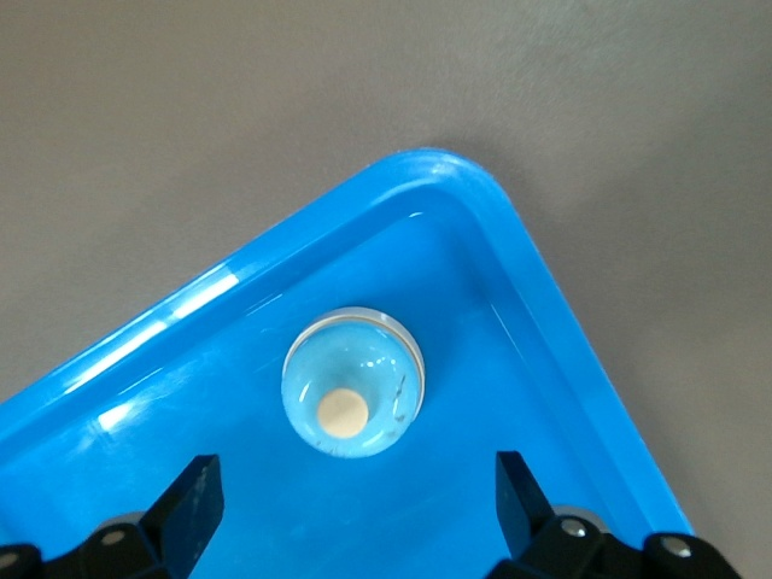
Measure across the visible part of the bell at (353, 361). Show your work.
True span ≈ 6.4 cm
Edges: (353, 306), (353, 457)
Span in the image = 457 - 306 = 151 px
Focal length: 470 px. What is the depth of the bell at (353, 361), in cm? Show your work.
Distance = focal length × true span / span in the image = 470 × 6.4 / 151 = 19.9 cm
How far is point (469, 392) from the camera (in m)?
0.220
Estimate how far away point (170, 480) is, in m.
0.237
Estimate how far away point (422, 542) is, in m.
0.235
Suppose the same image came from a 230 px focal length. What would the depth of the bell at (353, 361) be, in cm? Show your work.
Distance = focal length × true span / span in the image = 230 × 6.4 / 151 = 9.7 cm
